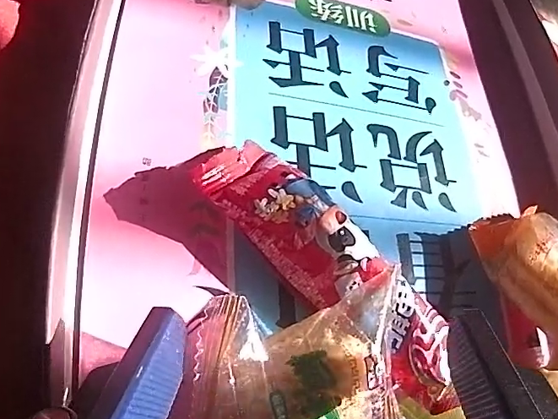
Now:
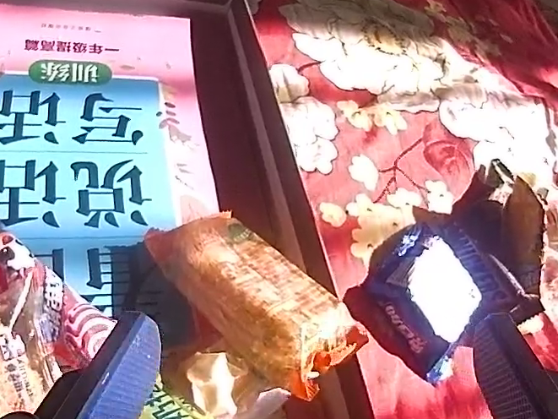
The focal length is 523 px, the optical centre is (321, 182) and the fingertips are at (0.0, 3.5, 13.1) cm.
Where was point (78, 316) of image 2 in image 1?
[430, 324]
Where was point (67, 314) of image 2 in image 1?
[419, 322]
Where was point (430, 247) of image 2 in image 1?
out of view
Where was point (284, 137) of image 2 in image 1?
out of view
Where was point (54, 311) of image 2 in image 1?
[401, 317]
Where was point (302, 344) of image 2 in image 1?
out of view
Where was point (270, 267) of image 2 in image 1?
out of view
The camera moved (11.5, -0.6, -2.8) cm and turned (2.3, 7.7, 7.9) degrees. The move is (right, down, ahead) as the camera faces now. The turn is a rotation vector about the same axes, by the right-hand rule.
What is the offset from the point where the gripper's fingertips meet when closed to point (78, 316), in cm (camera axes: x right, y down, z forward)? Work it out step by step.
Same point in image 1: (430, 324)
Lens distortion: too large to triangulate
Depth ≈ 18.6 cm
Right of the camera ≈ -9.6 cm
Down from the camera ≈ 5.3 cm
Offset = (right, down, depth) − fingertips = (-9.6, 5.3, 18.6) − (0.0, 3.5, 13.1) = (-9.6, 1.8, 5.5) cm
Would closing now pinch that exact spot? no
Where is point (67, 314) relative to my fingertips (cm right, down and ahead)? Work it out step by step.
Same point in image 1: (419, 322)
Lens distortion: too large to triangulate
Depth ≈ 18.4 cm
Right of the camera ≈ -10.0 cm
Down from the camera ≈ 5.2 cm
Offset = (right, down, depth) − fingertips = (-10.0, 5.2, 18.4) − (0.0, 3.5, 13.1) = (-10.0, 1.7, 5.3) cm
Would closing now pinch that exact spot? no
